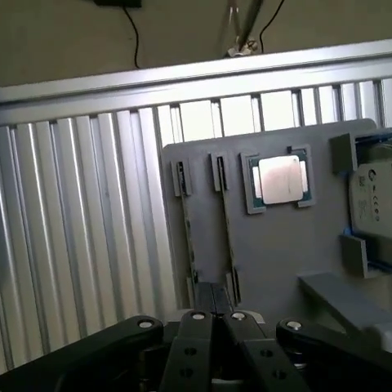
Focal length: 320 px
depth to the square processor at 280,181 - 0.298 metres
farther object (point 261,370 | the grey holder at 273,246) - the grey holder at 273,246
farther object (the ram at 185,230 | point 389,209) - the ram at 185,230
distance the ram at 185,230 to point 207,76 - 0.150 metres
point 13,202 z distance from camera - 0.312 metres
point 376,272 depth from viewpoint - 0.281 metres
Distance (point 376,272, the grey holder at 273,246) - 0.088 metres
